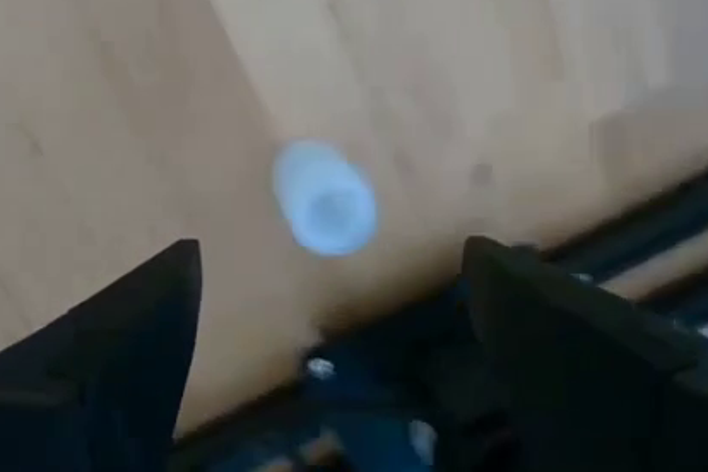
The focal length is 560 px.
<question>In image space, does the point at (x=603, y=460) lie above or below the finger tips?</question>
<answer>Below.</answer>
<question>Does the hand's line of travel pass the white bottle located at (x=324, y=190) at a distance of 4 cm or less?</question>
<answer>Yes.</answer>
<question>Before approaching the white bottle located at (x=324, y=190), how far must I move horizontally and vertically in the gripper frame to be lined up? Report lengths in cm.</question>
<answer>Right: 0.1 cm, down: 2.3 cm.</answer>
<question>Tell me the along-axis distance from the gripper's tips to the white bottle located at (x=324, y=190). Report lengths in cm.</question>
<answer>9.0 cm.</answer>
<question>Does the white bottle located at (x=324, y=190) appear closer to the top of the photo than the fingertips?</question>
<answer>Yes.</answer>
